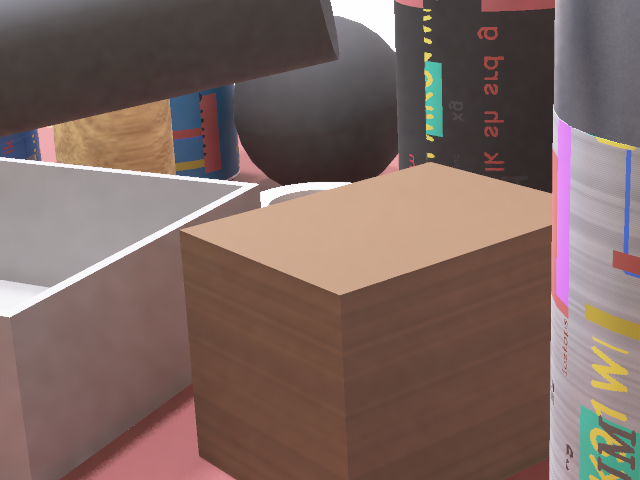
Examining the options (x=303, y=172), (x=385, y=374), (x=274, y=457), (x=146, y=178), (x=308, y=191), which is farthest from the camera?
(x=303, y=172)

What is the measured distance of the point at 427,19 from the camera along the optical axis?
37.0 centimetres

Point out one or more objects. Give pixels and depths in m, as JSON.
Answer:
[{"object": "block", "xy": [375, 331], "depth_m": 0.244}]

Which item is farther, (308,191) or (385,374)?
(308,191)

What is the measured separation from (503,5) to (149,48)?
0.196 metres

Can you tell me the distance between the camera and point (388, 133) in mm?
461

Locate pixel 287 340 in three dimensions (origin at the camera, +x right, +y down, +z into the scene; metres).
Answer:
(-0.006, 0.020, 0.254)

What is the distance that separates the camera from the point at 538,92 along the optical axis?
36.6 centimetres

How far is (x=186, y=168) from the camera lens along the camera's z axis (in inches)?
19.03

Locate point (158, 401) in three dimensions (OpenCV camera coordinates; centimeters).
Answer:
(-4.0, 4.0, 32.0)

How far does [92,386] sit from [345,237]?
7.2 cm

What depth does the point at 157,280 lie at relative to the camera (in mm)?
314

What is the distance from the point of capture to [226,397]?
27.9 centimetres

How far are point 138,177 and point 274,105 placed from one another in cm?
9.6

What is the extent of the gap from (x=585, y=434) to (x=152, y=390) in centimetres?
16.1

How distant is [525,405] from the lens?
27.7 cm

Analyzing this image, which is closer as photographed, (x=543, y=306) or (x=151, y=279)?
(x=543, y=306)

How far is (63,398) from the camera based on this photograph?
11.26 inches
